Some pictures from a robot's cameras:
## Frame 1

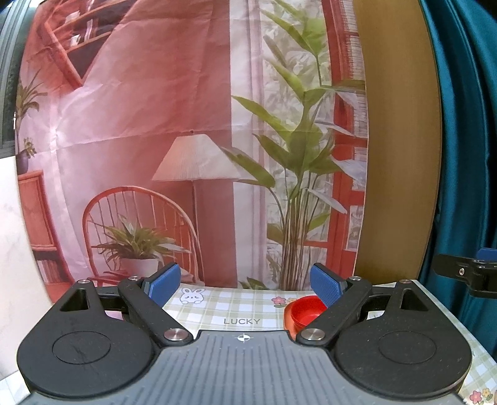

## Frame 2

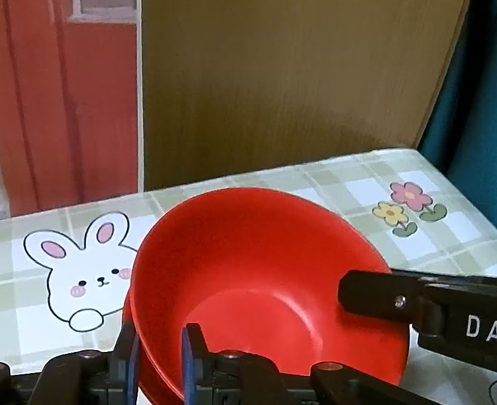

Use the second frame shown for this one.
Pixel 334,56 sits 13 in from the camera.
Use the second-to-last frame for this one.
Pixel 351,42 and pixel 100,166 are 30 in apart.
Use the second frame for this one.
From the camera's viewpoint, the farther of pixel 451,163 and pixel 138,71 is pixel 451,163.
